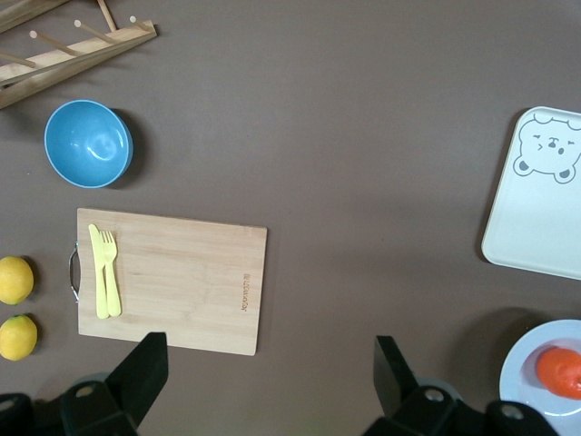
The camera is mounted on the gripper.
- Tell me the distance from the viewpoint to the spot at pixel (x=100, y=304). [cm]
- 62.8 centimetres
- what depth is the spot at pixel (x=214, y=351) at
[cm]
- 64.4 centimetres
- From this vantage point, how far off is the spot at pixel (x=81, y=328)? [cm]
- 64.4 centimetres
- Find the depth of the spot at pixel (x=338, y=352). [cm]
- 64.8 centimetres
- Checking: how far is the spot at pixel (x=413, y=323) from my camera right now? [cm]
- 63.5 centimetres
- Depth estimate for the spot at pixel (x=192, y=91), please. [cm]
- 57.6 centimetres
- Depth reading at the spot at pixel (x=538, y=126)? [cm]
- 56.9 centimetres
